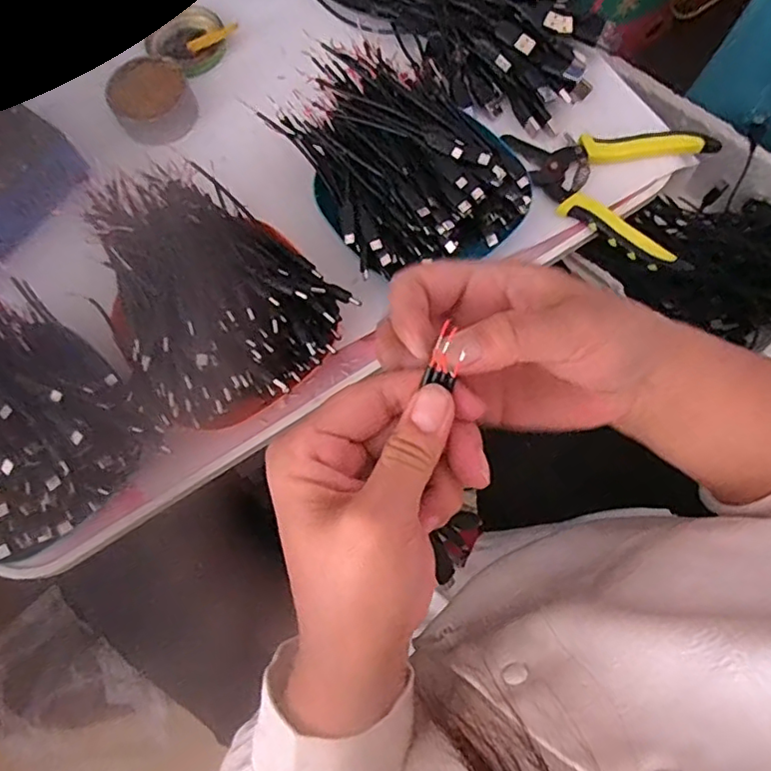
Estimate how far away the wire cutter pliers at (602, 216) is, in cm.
43.7
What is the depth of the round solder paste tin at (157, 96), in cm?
46.4
